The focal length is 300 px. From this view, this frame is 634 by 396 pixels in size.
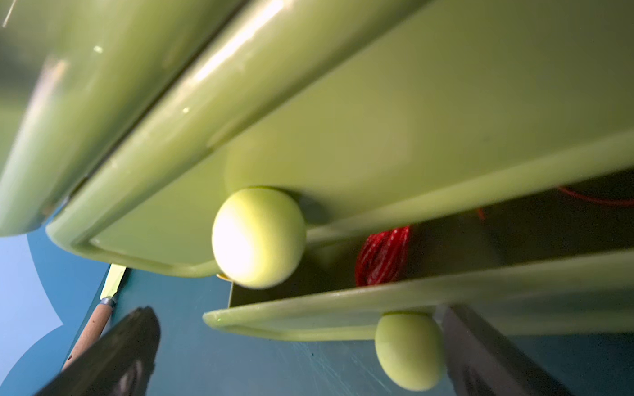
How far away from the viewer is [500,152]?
62 mm

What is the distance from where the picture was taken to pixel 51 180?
7.4 centimetres

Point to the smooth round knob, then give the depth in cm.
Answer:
(409,351), 10.8 cm

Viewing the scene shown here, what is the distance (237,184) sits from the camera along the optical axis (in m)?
0.077

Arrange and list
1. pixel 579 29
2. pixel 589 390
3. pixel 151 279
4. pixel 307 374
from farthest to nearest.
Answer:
pixel 151 279
pixel 307 374
pixel 589 390
pixel 579 29

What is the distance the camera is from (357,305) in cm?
10.8

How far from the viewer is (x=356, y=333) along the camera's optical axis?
0.155 m

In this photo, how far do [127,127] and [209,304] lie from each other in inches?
9.82

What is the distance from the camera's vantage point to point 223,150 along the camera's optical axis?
6.4cm

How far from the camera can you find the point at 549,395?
0.235 ft

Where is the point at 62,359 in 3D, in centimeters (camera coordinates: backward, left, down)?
(-54.8, 46.7, 27.4)

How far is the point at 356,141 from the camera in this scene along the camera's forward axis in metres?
0.061

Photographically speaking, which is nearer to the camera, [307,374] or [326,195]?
[326,195]

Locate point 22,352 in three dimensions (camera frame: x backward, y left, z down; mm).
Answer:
(-514, 514, 250)

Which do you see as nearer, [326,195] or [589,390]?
[326,195]

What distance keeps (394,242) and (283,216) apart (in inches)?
4.13

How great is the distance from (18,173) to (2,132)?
14 mm

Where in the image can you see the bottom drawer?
(326, 318)

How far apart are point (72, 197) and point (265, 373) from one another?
0.557 ft
